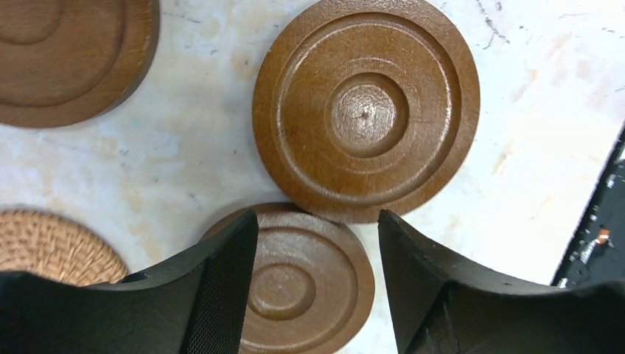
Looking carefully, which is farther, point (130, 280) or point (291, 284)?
point (291, 284)

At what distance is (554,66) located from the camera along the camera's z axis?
0.162 meters

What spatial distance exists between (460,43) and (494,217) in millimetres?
105

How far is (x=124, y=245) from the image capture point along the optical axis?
17.3 centimetres

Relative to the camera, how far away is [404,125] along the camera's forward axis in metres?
0.157

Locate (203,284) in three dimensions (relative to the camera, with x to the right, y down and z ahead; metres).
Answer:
(-0.028, 0.026, 0.077)

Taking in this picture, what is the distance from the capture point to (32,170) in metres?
0.155

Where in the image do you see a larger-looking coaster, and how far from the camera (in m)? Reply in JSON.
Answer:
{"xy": [365, 110], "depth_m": 0.154}

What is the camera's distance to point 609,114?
0.570 ft

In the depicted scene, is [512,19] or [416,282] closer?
[416,282]

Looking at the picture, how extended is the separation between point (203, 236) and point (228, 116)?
0.223 ft

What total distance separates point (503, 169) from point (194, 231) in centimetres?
17.6

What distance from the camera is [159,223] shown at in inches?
6.73

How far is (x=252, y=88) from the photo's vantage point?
152 mm

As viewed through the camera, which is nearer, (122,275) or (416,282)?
(416,282)

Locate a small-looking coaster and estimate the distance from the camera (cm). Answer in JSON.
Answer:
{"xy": [305, 276], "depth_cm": 18.1}

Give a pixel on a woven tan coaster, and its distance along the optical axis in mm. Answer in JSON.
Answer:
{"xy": [51, 247], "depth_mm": 165}

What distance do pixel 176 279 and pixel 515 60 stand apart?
0.178 meters

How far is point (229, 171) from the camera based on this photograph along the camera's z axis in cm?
16.5

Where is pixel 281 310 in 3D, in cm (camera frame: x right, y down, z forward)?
(-2.1, 7.9, 18.8)
